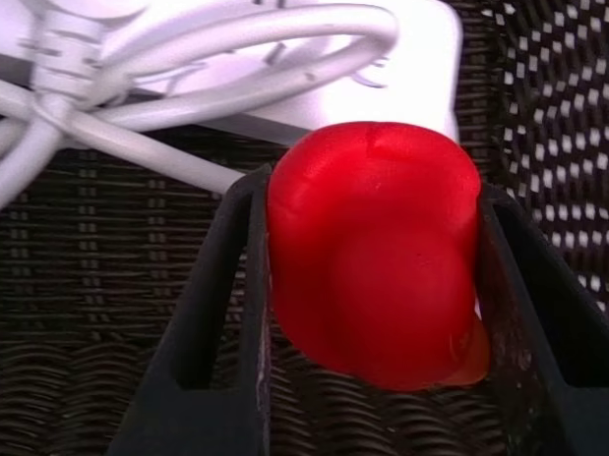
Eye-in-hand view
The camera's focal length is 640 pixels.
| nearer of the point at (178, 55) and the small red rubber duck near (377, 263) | The small red rubber duck near (377, 263) |
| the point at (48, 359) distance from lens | 193 mm |
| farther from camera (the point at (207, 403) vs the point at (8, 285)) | The point at (8, 285) |
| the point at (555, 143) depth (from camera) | 205 mm |
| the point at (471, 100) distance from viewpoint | 227 mm |
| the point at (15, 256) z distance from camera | 204 mm |
